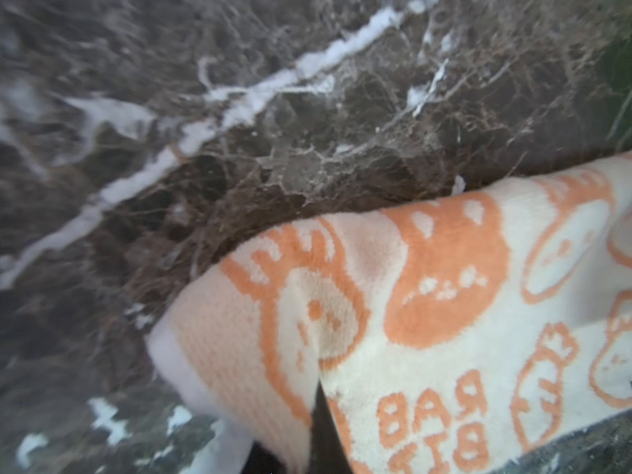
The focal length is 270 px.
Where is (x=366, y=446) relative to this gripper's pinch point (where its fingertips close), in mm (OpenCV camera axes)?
(29, 29, 17)

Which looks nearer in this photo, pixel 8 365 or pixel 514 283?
pixel 8 365

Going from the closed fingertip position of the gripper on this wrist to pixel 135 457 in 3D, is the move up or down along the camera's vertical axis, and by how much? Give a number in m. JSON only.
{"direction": "down", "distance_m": 0.028}

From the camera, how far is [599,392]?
0.153 m

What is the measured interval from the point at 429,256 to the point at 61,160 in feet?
0.368

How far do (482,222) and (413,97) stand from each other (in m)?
0.047

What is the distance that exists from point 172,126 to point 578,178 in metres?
0.149

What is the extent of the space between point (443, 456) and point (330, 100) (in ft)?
0.481

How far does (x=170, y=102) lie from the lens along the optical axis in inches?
2.87

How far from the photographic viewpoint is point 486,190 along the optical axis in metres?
0.101

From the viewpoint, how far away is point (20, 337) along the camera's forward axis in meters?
0.074

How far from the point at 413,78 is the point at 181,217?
0.297ft

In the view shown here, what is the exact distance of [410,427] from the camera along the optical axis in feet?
0.376

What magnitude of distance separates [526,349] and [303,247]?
0.390 ft

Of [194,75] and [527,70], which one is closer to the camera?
[194,75]

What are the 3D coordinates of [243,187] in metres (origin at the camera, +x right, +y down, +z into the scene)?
(-0.024, -0.015, 0.086)

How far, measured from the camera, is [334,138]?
92mm

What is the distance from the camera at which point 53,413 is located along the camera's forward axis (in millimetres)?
83

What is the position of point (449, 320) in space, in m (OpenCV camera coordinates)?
(0.049, 0.029, 0.104)

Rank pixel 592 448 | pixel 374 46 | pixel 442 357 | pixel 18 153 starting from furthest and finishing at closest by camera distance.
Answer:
pixel 592 448, pixel 442 357, pixel 374 46, pixel 18 153

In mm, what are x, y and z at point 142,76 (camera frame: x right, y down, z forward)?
(-48, -41, 69)

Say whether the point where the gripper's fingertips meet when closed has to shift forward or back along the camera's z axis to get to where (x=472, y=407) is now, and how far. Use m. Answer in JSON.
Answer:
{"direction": "forward", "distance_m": 0.030}

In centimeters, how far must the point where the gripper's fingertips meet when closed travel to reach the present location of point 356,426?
3.3

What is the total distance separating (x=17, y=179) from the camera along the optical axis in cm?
6.5

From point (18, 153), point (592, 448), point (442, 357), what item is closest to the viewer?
point (18, 153)

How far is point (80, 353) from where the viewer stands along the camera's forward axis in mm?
81
